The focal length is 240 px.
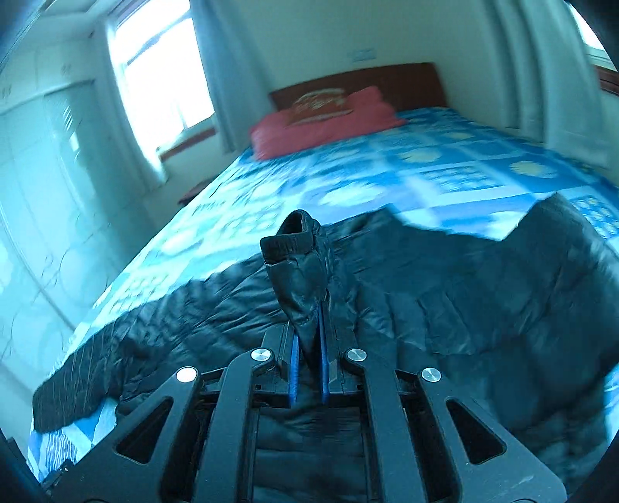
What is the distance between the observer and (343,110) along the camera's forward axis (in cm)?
108.0

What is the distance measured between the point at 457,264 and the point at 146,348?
42.6 centimetres

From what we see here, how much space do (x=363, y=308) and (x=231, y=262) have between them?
28.0 centimetres

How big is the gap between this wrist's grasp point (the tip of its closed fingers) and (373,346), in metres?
0.10

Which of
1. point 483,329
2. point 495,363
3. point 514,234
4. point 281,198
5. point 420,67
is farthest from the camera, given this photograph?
point 420,67

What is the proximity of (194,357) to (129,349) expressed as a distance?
128 millimetres

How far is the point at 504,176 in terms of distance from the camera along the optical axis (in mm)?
393

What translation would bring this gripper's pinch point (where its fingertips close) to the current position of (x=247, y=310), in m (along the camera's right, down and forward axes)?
(-0.082, 0.041, 0.164)

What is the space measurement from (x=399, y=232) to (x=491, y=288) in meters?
0.15

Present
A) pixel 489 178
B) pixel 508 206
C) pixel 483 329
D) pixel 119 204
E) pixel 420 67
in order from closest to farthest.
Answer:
pixel 483 329 < pixel 508 206 < pixel 489 178 < pixel 420 67 < pixel 119 204

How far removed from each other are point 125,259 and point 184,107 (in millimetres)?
1509

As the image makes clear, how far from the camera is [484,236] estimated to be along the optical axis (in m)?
0.28

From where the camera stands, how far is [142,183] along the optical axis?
72.75 inches

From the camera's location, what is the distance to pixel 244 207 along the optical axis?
0.66 metres

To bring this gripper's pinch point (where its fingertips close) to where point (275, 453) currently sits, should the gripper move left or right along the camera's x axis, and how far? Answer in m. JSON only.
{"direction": "left", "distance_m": 0.029}

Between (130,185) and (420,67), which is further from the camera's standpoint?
(130,185)

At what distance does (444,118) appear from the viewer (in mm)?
1021

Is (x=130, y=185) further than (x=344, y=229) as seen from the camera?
Yes

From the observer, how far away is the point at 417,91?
1191 mm

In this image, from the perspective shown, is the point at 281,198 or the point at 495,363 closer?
the point at 495,363

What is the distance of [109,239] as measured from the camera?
1614mm

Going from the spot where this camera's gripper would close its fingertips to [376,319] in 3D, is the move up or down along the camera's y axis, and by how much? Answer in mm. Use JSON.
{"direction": "down", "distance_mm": 33}

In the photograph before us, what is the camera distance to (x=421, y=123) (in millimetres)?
1016

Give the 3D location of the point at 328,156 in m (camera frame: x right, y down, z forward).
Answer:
(0.071, -0.363, 0.864)

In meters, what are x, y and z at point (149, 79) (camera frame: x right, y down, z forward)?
(-1.471, -1.564, 1.372)

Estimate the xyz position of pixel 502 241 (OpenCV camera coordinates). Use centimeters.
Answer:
(26.8, -1.3, 25.1)

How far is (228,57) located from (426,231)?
167.1 centimetres
